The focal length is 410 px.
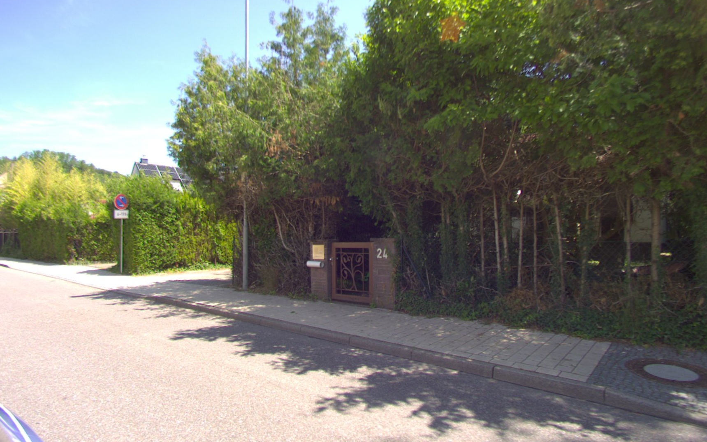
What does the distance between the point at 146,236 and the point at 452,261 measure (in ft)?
41.0

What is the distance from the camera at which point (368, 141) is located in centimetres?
727

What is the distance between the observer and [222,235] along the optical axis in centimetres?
1734

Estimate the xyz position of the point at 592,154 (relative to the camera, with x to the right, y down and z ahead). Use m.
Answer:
(2.70, -0.73, 4.70)

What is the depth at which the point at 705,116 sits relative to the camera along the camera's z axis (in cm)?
437

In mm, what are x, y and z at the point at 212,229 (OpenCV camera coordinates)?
(-5901, 336, 17045)

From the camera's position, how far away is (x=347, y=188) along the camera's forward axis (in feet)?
30.4

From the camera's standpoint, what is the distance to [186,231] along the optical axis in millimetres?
16391

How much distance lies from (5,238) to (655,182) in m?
38.8

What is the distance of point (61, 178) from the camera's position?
91.5 ft

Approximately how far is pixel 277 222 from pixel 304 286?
1.68m

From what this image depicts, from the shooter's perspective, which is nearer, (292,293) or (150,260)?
(292,293)

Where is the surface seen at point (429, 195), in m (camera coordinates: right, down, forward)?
(1.30, -0.42, 7.03)

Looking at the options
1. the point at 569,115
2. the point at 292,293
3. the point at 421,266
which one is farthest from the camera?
the point at 292,293

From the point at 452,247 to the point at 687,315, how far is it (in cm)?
320

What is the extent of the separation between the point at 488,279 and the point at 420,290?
47.1 inches

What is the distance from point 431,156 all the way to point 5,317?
8.33m

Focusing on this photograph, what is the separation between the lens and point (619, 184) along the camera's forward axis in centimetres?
562

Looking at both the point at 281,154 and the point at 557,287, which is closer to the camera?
the point at 557,287

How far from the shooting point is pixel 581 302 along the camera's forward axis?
5732 millimetres

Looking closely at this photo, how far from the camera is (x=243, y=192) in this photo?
10830 millimetres

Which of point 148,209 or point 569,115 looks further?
point 148,209

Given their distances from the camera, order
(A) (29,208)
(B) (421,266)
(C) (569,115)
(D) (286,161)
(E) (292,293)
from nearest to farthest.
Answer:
1. (C) (569,115)
2. (B) (421,266)
3. (D) (286,161)
4. (E) (292,293)
5. (A) (29,208)
